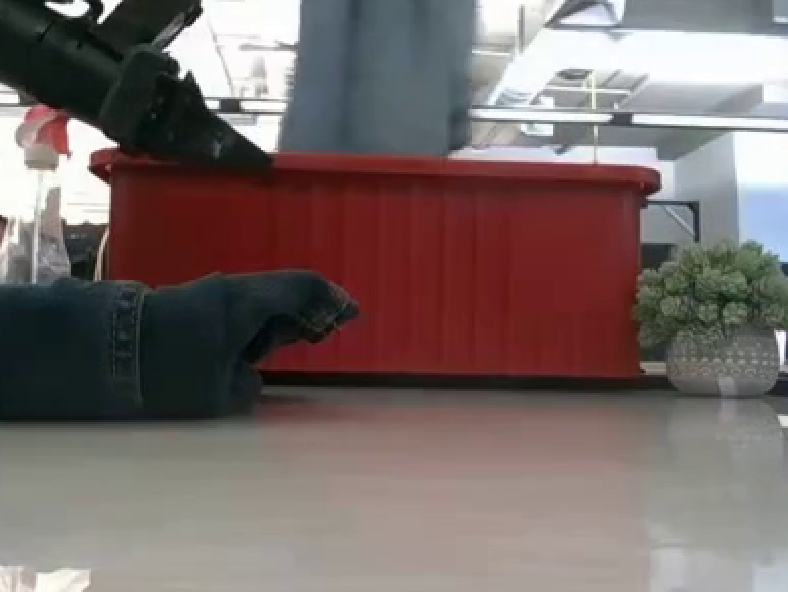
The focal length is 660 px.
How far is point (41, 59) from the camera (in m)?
0.401
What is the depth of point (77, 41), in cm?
40.5
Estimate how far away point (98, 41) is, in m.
0.412
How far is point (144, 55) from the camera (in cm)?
34.8
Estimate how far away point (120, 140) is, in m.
0.355
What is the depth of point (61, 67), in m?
0.403
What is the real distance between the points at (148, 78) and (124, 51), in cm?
1.8
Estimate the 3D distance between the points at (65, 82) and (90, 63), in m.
0.019
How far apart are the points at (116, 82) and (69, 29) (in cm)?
8.7
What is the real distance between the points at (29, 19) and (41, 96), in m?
0.045
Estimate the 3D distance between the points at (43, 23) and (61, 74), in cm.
3.2
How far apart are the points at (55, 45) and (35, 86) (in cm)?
2.9
